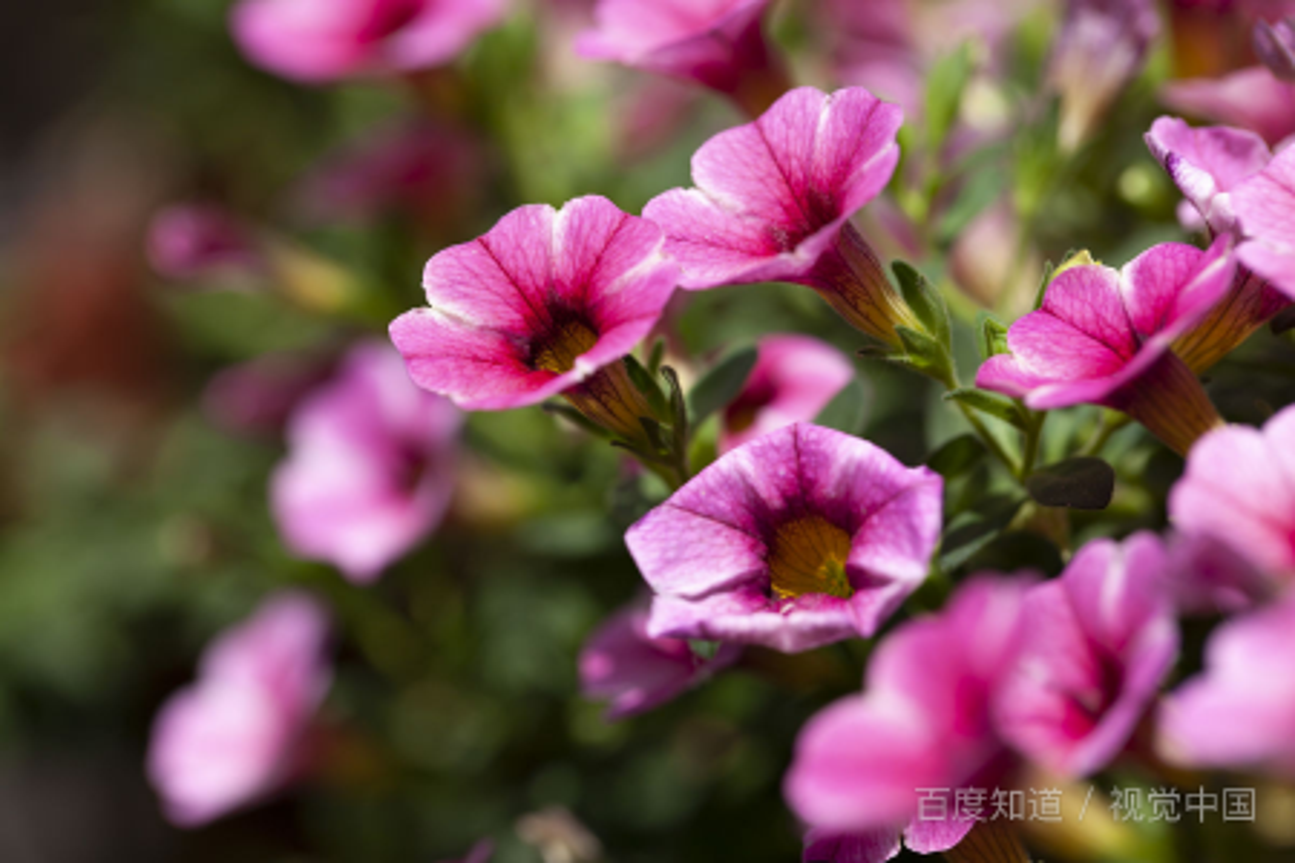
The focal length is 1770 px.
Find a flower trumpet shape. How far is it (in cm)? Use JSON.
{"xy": [789, 542], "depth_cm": 16.2}
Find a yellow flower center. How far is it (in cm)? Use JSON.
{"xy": [810, 559], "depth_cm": 16.3}
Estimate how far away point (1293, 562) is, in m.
0.139
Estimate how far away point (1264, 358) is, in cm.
18.6
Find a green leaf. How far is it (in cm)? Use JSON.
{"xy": [1074, 484], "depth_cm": 16.5}
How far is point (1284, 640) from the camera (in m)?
0.129
